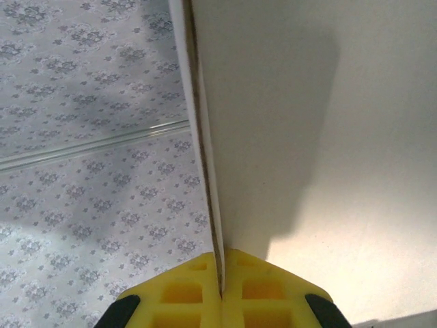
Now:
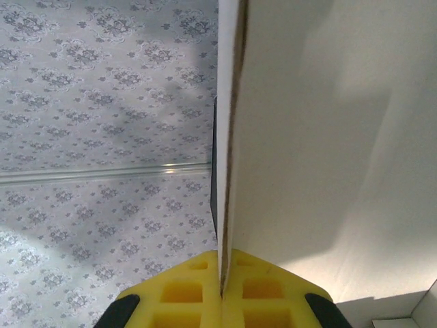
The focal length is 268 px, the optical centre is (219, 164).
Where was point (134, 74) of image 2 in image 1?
[94, 31]
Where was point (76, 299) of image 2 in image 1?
[88, 275]
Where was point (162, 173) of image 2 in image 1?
[147, 137]
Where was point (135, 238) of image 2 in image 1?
[133, 207]
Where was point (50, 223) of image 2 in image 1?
[41, 208]
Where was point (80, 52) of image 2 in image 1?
[22, 11]
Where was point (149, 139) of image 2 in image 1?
[126, 103]
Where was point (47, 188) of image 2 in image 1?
[28, 173]
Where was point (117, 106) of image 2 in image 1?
[82, 72]
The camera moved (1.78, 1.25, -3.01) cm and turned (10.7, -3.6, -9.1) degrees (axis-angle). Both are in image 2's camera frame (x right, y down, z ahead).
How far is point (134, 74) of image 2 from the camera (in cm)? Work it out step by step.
In image 1: (94, 31)
Lens distortion: small
With the camera's turn undone = (94, 31) rotated by (-10.7, 3.6, 9.1) degrees = (139, 76)
Parallax in x = 139 - 134 = 5 px, too small to triangulate
Depth ≈ 51.8 cm
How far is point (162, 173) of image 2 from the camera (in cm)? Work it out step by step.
In image 1: (147, 137)
Lens distortion: small
With the camera's turn undone = (147, 137) rotated by (-10.7, 3.6, 9.1) degrees = (166, 177)
Parallax in x = 166 - 162 = 4 px, too small to triangulate
Depth ≈ 86.2 cm
